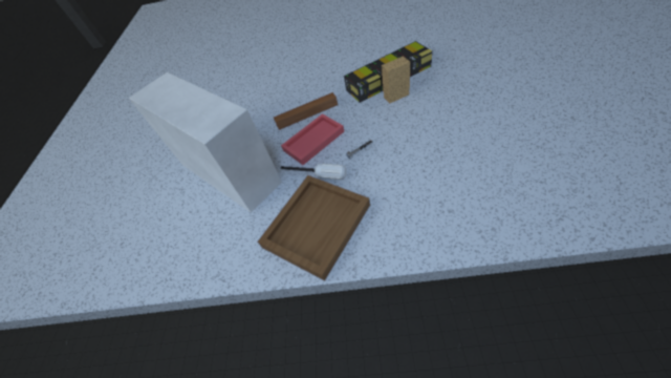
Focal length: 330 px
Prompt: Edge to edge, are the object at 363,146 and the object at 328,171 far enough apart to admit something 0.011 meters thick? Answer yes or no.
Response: Yes.

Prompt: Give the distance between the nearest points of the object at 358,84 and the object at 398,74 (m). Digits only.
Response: 0.015

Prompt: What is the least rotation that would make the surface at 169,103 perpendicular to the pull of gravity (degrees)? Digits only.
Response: 0

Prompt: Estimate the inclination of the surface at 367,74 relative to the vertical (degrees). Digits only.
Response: 90

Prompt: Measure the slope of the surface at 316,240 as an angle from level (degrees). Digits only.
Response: 0

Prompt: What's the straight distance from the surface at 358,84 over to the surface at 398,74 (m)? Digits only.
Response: 0.069

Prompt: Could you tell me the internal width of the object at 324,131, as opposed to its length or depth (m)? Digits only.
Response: 0.039

